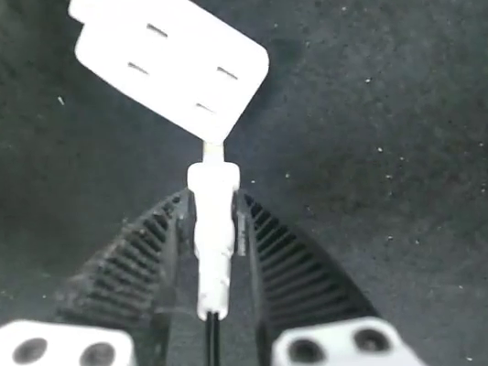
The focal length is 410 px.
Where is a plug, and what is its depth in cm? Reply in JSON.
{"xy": [215, 227], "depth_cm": 12.2}
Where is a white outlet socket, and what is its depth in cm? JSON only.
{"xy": [171, 53], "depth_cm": 11.6}
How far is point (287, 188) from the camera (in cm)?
15.0
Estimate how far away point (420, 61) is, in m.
0.127
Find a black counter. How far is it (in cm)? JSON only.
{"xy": [424, 72], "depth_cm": 12.8}
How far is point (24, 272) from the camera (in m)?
0.175
